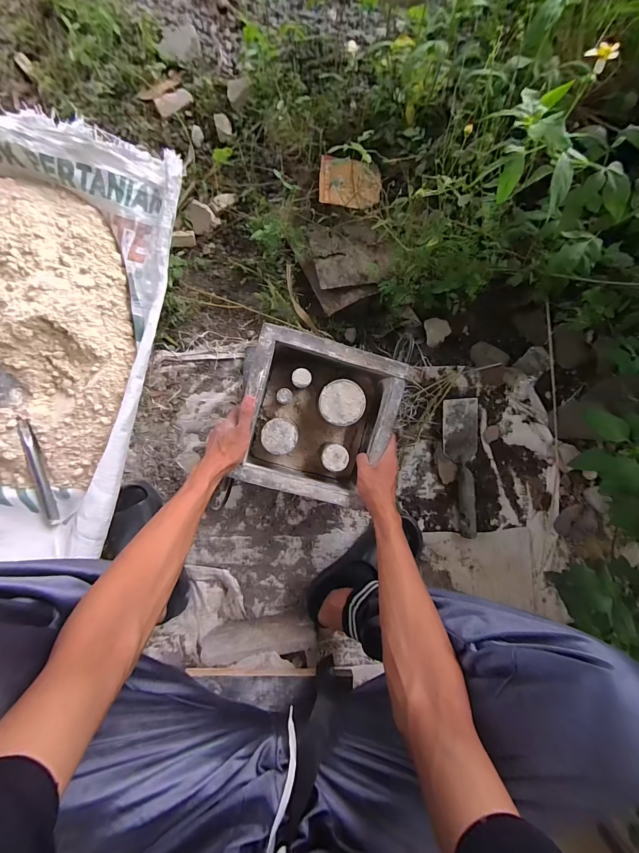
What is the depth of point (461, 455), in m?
0.658
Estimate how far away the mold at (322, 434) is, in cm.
58.2
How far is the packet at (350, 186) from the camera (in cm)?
61.6
